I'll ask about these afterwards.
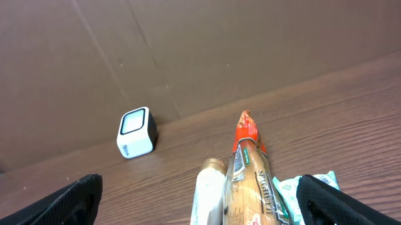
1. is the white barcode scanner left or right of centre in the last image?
left
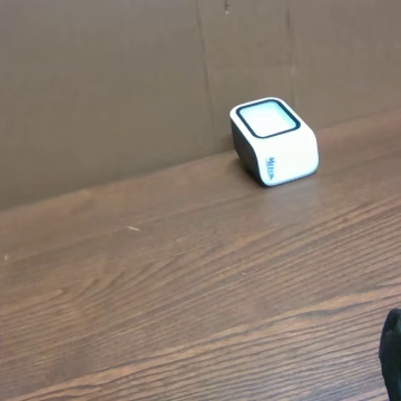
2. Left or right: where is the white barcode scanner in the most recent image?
right
